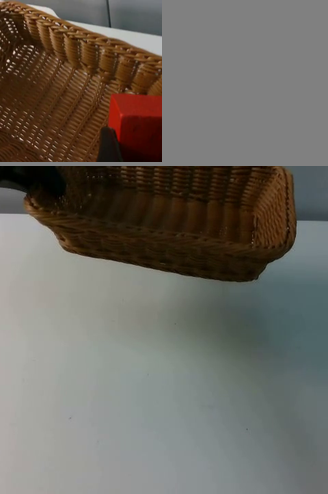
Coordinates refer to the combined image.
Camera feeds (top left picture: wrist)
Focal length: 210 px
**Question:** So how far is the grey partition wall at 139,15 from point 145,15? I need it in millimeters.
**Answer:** 16 millimeters

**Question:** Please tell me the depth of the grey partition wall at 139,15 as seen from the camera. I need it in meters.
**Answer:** 0.522 meters

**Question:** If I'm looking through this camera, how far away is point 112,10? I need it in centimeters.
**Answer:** 54.0 centimeters

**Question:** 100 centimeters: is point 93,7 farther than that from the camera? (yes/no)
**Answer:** no

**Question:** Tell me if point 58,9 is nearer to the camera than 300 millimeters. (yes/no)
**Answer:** no

